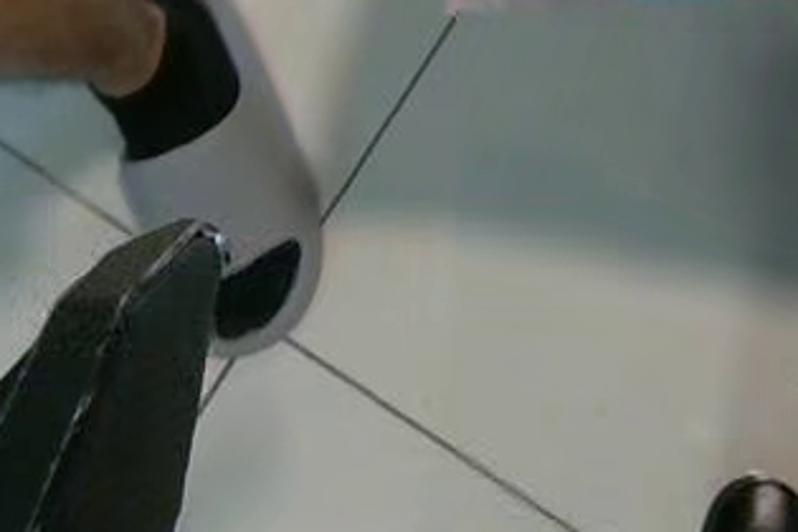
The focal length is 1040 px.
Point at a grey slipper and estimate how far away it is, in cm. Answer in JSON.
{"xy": [272, 203], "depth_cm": 74.7}
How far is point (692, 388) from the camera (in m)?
0.73
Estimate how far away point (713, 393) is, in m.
0.72
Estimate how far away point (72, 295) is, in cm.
8.8
